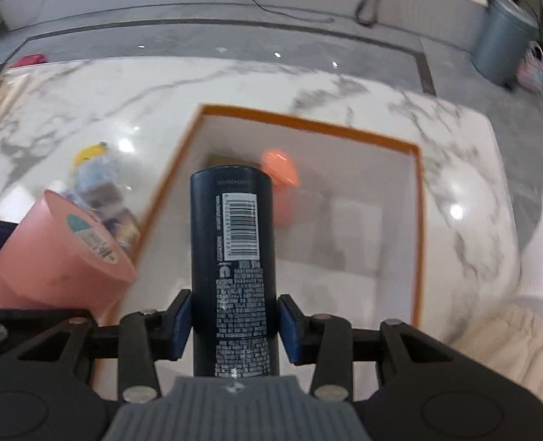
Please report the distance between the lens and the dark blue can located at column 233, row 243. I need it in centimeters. 13.2
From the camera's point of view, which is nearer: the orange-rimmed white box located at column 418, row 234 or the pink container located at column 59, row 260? pink container
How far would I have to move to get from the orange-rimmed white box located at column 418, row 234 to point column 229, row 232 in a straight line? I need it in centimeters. 17.3
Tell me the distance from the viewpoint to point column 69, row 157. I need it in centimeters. 41.4
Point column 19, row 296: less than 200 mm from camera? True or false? true
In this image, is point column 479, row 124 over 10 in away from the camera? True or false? true
